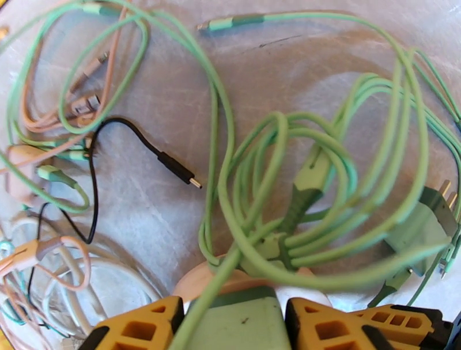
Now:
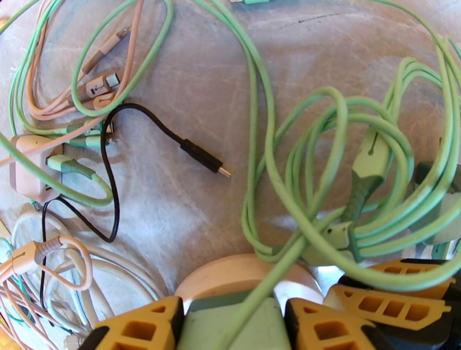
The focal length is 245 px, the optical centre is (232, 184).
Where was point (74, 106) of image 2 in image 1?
[61, 123]
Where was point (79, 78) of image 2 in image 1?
[66, 97]
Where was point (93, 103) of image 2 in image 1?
[77, 121]
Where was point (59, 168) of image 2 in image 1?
[47, 177]
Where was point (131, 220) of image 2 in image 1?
[107, 227]
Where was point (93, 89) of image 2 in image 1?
[77, 108]
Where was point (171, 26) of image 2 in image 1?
[145, 52]
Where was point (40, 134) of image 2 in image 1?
[32, 145]
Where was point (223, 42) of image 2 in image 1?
[189, 68]
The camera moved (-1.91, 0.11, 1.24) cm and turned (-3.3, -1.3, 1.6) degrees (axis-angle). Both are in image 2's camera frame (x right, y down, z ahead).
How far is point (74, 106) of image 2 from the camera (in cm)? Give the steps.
Match in image 1: (61, 123)
Lens distortion: too large to triangulate
Estimated depth ~ 12.5 cm
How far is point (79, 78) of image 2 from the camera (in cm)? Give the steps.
Match in image 1: (66, 97)
Lens distortion: too large to triangulate
Estimated depth ~ 12.2 cm
